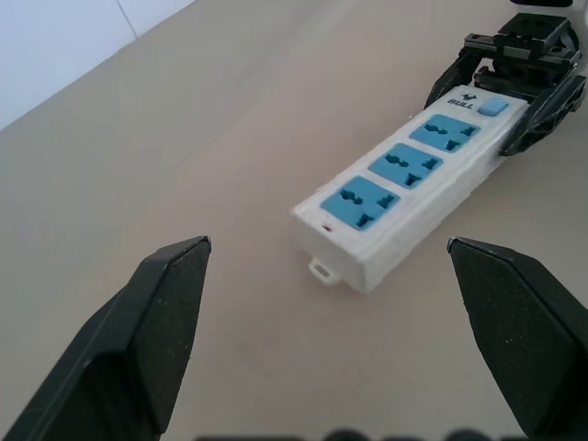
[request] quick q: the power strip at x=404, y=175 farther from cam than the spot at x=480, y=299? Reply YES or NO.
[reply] YES
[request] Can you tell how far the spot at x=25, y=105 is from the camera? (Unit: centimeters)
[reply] It's roughly 56.3 cm from the lens.
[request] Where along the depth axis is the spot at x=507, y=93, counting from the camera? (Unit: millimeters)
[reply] 261 mm from the camera.
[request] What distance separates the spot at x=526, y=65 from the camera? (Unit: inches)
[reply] 9.8 in from the camera.
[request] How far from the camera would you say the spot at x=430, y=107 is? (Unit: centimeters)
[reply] It's 26.9 cm away.
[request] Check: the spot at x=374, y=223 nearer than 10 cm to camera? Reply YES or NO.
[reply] NO
